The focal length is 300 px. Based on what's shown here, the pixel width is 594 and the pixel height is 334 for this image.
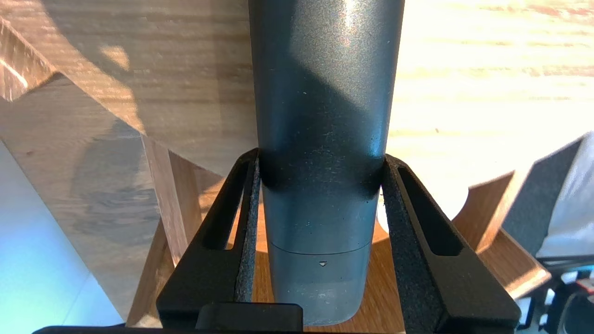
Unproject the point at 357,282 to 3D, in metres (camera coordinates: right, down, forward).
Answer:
(0.030, 0.056, 0.150)

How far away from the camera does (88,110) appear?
683 mm

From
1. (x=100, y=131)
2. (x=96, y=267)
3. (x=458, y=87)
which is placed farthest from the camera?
(x=96, y=267)

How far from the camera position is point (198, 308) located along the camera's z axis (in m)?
0.071

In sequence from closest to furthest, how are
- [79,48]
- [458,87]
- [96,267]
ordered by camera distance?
[79,48]
[458,87]
[96,267]

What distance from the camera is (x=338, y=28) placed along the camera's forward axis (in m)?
0.095

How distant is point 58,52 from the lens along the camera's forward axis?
0.371ft

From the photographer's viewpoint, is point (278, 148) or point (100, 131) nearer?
point (278, 148)

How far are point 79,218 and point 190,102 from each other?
0.875 meters

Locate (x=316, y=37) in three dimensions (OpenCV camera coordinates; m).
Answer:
(0.006, -0.043, 0.096)

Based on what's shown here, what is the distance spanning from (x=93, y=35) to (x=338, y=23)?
92 millimetres

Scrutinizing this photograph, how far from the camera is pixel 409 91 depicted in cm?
14.2

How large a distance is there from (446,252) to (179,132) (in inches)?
4.69

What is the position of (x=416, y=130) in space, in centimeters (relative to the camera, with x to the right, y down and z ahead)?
(6.1, -2.1, 15.4)

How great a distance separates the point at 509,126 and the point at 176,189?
0.196m

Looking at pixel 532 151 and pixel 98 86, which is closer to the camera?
pixel 98 86

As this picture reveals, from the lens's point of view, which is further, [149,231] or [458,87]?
[149,231]

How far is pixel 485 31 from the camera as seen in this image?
0.133 m

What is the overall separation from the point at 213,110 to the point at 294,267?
3.19 inches

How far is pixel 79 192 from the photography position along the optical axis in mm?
772

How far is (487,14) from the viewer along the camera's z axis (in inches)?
5.11

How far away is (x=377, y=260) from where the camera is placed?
325 millimetres
